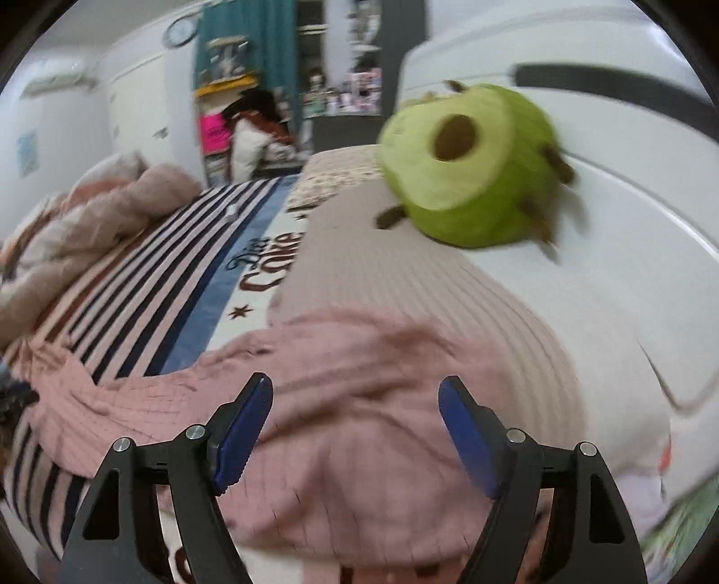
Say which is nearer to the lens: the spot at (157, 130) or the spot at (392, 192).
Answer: the spot at (392, 192)
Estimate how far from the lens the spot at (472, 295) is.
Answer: 26.1 cm
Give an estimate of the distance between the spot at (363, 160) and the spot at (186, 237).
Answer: 68.5 cm
